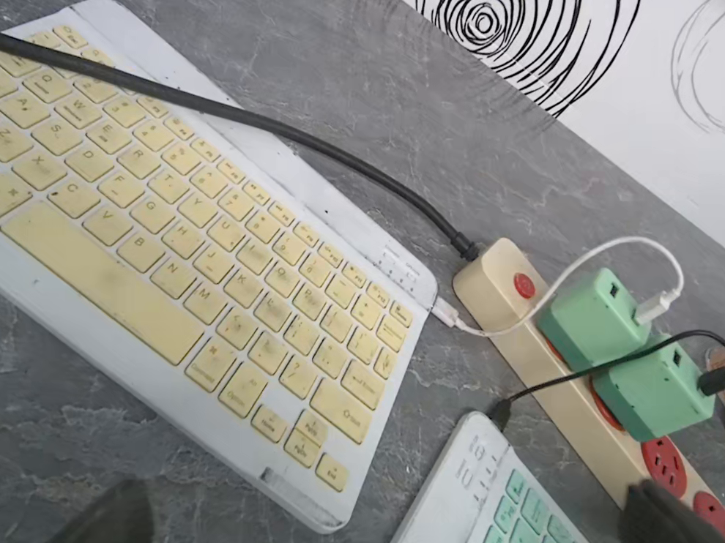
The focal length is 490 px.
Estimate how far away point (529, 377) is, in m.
0.298
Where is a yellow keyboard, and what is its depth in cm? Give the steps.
Location: (269, 323)
Edges: (66, 339), (221, 136)
Span in pixels = √((221 − 66)² + (339 − 136)²) = 255 px
Real span ≈ 12.1 cm
Distance from the camera = focal length × real span / span in pixels = 490 × 12.1 / 255 = 23.3 cm
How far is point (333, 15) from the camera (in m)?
0.411
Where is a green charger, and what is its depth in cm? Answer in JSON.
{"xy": [592, 326], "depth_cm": 27.1}
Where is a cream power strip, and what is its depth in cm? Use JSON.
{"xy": [499, 283], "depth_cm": 29.6}
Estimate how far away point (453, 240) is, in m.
0.325
